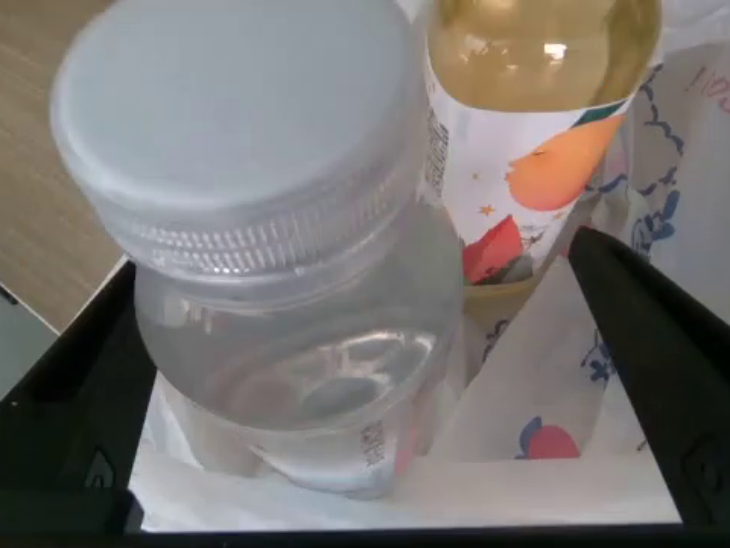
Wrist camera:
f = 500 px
Prompt: Give me the range from the camera to the point at (674, 58).
A. 0.256 metres
B. 0.144 metres
Response: A

Prompt: how far the point at (452, 200) from the point at (674, 58)
A. 0.163 metres
B. 0.085 metres
C. 0.045 metres
D. 0.310 metres
Response: A

Prompt: What's the depth to the point at (714, 166)?
A. 0.049 metres
B. 0.498 metres
C. 0.106 metres
D. 0.230 metres
Response: D

Prompt: How much more remote from the camera is the point at (707, 58) than the point at (452, 200)?
A. 0.083 metres
B. 0.040 metres
C. 0.058 metres
D. 0.028 metres
Response: C

Prompt: Checking: how far is the point at (525, 258) from the point at (714, 166)?
A. 0.099 metres
B. 0.211 metres
C. 0.046 metres
Response: A

Prompt: When you look at this photo, can you tell me which of the two, the point at (458, 105) or the point at (525, 258), is positioned farther away from the camera that took it?
A. the point at (458, 105)
B. the point at (525, 258)
Response: B

